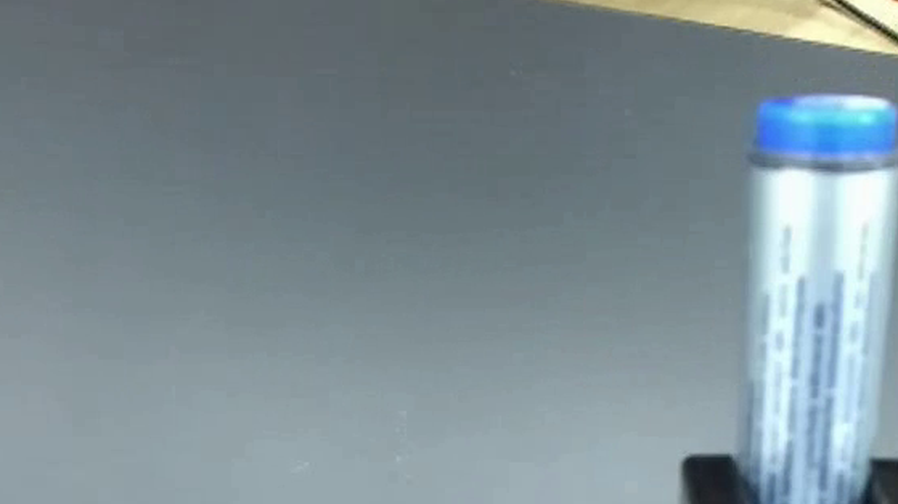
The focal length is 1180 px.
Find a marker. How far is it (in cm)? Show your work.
Position in the image: (821, 320)
Edge pixels: (748, 386), (879, 391)
Apparent size = √((879 - 748)² + (391 - 386)²) = 131 px
True size ≈ 1.8 cm
Depth = focal length × true size / apparent size = 1180 × 1.8 / 131 = 16.2 cm
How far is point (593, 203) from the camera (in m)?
0.40
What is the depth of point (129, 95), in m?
0.39
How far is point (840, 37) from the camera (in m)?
1.30
